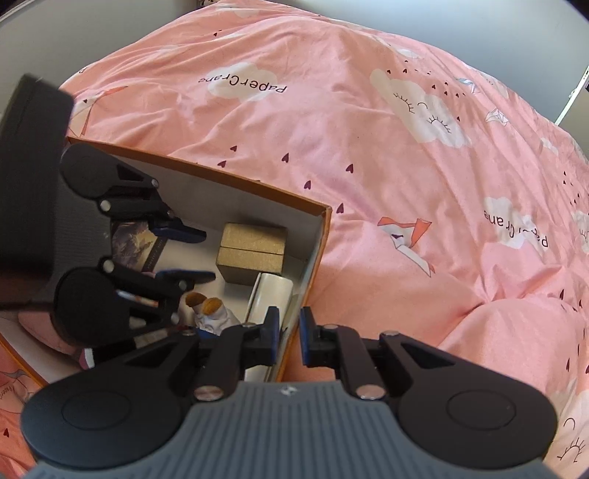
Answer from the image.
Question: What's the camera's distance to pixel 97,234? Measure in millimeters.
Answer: around 131 mm

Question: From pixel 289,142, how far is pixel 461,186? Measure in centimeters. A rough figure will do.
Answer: around 28 cm

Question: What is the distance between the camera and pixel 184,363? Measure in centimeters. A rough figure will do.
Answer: around 7 cm

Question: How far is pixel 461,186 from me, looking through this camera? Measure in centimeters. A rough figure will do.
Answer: around 38 cm

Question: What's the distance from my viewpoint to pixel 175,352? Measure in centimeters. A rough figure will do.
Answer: around 8 cm

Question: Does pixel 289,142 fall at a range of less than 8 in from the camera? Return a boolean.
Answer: false

